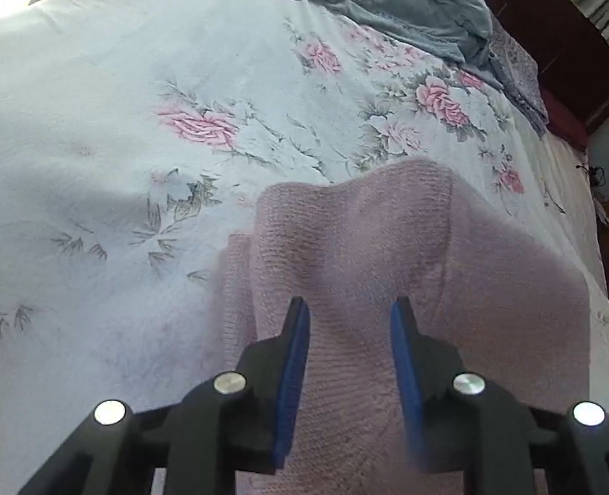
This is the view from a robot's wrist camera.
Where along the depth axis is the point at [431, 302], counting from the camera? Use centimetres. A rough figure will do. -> 18 centimetres
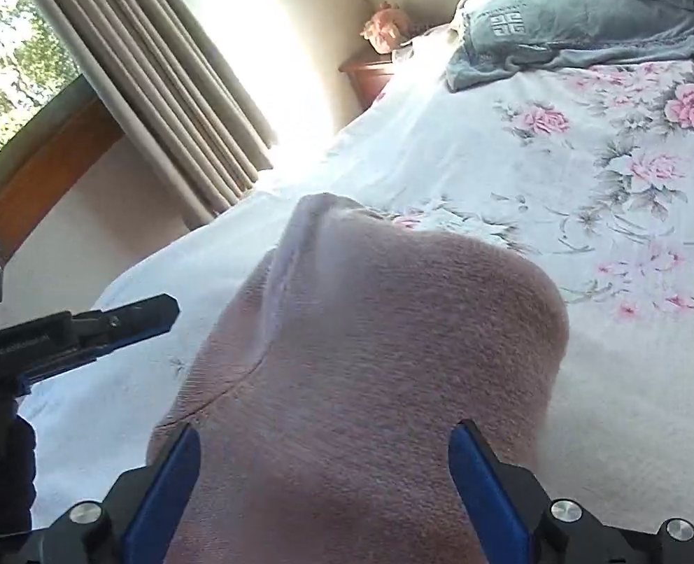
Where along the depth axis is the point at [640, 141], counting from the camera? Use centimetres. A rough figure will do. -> 56 centimetres
